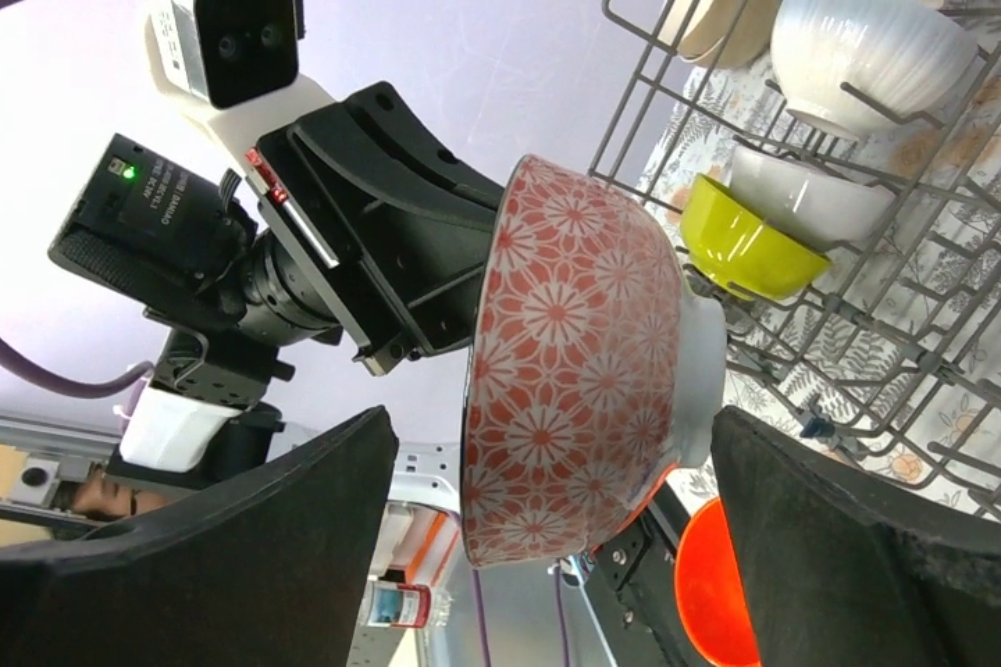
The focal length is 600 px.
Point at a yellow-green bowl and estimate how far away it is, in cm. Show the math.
Pixel: (743, 253)
Opposite edges: (684, 209), (799, 290)
Span in the image = √((799 − 684)² + (290 − 209)²) = 141 px
Real span ≈ 9.4 cm
Distance from the camera = focal length × real span / span in the image = 600 × 9.4 / 141 = 40.0 cm
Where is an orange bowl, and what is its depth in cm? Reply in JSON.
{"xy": [711, 596], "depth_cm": 42.4}
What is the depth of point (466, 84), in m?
0.723
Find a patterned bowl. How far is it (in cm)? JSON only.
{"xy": [595, 381], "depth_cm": 12.9}
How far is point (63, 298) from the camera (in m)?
0.695
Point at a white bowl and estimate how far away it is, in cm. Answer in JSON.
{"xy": [879, 45], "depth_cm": 32.5}
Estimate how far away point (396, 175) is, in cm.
21.2
